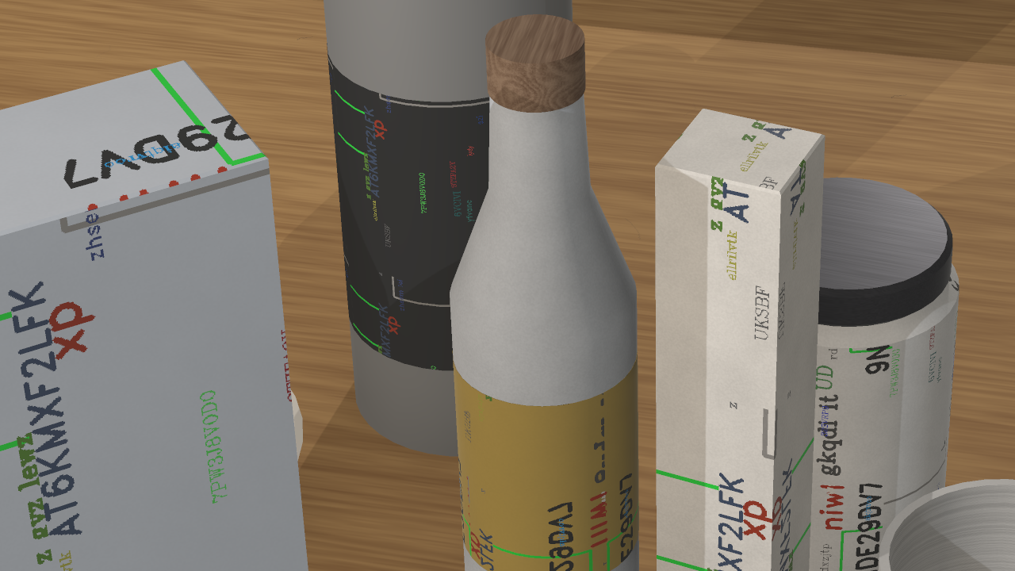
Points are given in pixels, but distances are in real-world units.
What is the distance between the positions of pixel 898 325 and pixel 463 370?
5.81 inches

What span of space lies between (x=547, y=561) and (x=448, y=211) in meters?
0.140

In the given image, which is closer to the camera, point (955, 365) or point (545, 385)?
point (545, 385)

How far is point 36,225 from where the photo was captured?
2.122 ft

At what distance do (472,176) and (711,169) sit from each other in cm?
15.7

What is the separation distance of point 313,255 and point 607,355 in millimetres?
307

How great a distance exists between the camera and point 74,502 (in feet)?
2.275

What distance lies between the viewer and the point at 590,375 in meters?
0.871

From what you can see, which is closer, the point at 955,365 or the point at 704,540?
the point at 704,540

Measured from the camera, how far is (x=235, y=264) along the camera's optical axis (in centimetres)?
67.9

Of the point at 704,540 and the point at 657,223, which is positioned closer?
the point at 657,223

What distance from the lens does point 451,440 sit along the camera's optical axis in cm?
103.6

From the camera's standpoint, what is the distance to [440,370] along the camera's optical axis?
101.8 centimetres

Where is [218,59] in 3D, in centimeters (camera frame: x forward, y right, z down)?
(129.4, -13.5, -10.6)

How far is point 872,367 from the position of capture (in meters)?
0.916

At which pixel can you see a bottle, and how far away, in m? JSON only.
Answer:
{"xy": [544, 330], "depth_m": 0.859}

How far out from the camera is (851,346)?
911 millimetres

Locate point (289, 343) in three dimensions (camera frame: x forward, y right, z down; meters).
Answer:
(1.103, -0.087, 0.023)
